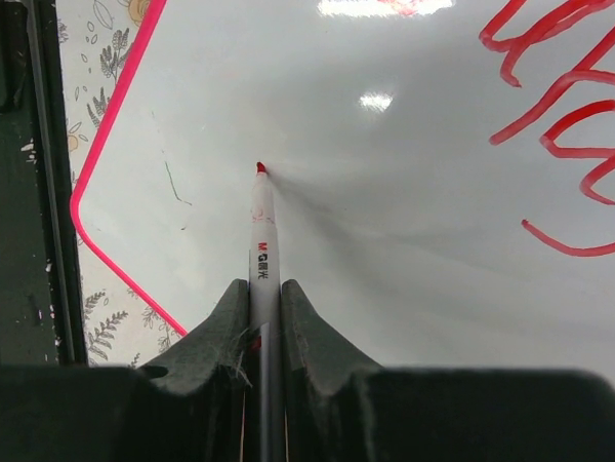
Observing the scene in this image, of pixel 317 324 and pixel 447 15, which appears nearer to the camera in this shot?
pixel 317 324

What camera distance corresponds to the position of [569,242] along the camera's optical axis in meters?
0.151

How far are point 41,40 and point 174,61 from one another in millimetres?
179

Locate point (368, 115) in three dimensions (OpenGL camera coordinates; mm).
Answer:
(20, 39, -154)

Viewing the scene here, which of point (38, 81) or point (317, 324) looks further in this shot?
point (38, 81)

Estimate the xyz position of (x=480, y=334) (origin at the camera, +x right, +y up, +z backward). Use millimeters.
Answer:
(68, -41, -181)

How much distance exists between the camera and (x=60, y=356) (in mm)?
279

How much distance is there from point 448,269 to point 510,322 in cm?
3.1

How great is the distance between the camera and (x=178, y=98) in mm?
177

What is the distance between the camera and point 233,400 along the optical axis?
8.1 cm

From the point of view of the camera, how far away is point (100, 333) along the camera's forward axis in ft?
0.927

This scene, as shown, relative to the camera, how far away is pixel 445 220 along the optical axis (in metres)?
0.163

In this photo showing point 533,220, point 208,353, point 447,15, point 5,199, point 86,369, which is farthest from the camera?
point 5,199

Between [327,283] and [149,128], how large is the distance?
105 mm

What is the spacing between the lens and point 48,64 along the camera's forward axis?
11.03 inches

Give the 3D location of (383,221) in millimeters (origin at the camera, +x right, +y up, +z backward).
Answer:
(29, 4, -172)

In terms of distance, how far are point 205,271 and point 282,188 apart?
7.1 centimetres

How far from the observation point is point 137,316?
28.5 centimetres

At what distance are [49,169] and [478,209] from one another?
0.262 m

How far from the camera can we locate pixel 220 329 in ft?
0.321

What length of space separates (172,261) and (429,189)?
5.39 inches

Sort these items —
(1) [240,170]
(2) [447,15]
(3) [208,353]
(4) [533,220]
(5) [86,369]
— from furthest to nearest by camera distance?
1. (1) [240,170]
2. (4) [533,220]
3. (2) [447,15]
4. (3) [208,353]
5. (5) [86,369]

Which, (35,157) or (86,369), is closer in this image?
(86,369)
